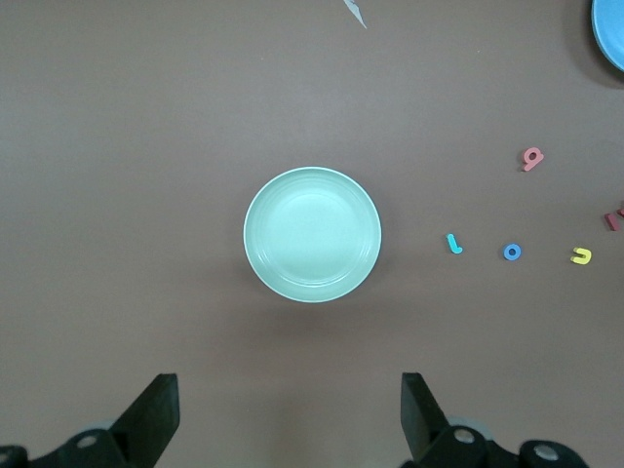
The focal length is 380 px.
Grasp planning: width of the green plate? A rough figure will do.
20 cm
